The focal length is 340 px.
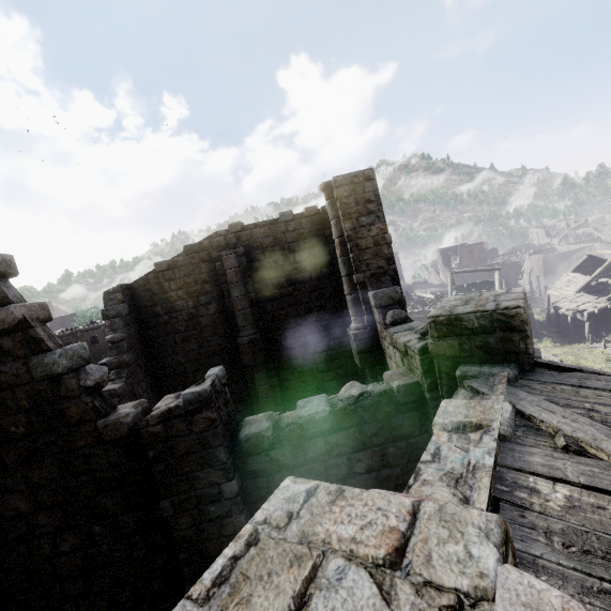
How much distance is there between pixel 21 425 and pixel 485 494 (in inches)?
294

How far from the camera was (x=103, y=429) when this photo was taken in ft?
20.8

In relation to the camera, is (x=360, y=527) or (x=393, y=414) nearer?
(x=360, y=527)

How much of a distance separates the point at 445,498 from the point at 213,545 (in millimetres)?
5287

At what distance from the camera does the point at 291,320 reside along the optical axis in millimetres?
15740

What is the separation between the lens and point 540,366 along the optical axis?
4856mm

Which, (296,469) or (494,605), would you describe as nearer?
(494,605)

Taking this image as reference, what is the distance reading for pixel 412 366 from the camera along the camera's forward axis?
21.4 feet

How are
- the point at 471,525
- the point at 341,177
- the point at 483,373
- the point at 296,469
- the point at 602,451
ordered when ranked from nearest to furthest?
1. the point at 471,525
2. the point at 602,451
3. the point at 483,373
4. the point at 296,469
5. the point at 341,177

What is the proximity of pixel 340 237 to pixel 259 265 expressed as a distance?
5.66 meters

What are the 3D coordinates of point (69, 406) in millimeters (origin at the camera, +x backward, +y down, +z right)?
(-6295, 1799, -4257)

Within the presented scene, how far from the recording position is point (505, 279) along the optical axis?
60141mm

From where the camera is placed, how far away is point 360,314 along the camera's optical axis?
11.0 m

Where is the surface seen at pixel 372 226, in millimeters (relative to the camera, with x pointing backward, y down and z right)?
(-10368, -2441, 2070)

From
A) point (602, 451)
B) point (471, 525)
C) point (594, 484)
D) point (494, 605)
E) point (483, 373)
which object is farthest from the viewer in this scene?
point (483, 373)

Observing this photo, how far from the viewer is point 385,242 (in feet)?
34.2

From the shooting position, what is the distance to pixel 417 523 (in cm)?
170

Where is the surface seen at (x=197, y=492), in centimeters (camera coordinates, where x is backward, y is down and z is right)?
(-619, 329, -190)

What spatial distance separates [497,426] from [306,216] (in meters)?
12.9

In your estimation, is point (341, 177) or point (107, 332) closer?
point (341, 177)

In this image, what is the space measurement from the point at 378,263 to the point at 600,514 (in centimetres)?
847

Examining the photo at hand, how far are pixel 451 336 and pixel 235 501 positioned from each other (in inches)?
184

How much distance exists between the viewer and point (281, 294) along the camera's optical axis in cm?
1559
